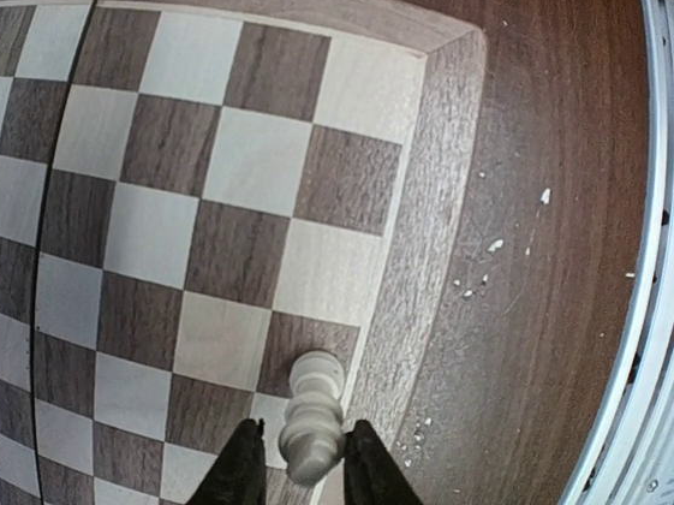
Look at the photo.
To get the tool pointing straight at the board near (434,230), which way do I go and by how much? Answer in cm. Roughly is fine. Right by 4 centimetres; up by 3 centimetres.
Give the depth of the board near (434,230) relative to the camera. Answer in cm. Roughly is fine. 13 centimetres.
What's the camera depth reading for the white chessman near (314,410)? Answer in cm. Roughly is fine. 9 centimetres.
